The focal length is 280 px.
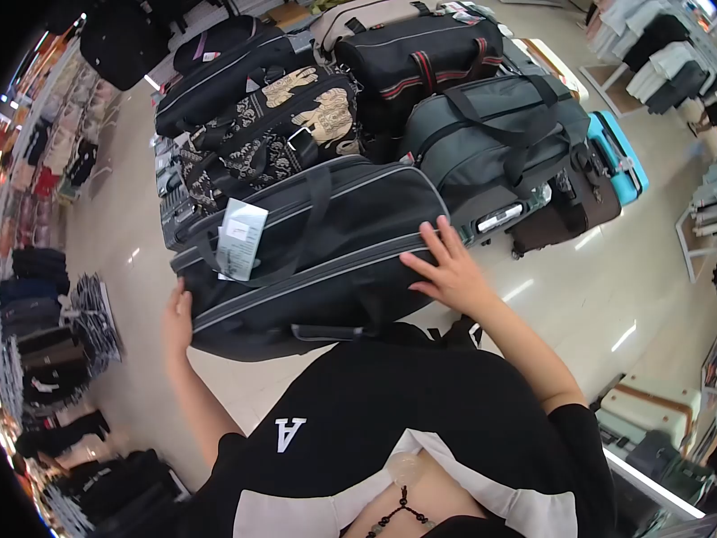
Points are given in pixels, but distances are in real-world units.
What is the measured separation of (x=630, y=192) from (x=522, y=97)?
0.73 meters

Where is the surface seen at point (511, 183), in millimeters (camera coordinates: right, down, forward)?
(256, -147, 397)

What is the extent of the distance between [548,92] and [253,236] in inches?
25.36

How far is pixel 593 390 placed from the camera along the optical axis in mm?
1131

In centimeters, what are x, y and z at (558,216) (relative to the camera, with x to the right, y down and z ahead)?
(66.5, -18.1, 73.3)

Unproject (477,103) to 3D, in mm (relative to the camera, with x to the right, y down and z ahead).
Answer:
(222, -325, 425)

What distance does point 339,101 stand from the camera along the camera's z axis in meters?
0.43

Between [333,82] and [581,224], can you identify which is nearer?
[333,82]

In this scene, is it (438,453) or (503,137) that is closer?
(438,453)

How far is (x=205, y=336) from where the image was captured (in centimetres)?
39.1

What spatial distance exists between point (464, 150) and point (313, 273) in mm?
309

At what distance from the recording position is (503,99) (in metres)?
0.41

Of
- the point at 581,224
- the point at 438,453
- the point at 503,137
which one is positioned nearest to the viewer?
the point at 438,453

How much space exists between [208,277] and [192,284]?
0.04 m

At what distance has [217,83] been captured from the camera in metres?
0.54

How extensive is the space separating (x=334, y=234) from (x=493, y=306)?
0.857ft

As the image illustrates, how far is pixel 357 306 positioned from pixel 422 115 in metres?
0.35

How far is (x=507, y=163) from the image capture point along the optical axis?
40.2 cm

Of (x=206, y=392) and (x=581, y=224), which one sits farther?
(x=581, y=224)

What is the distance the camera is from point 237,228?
0.39 meters

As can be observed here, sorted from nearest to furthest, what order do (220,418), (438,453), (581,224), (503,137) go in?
(438,453) → (220,418) → (503,137) → (581,224)

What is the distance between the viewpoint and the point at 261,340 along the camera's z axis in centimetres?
44.0

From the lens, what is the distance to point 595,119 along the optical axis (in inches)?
25.65
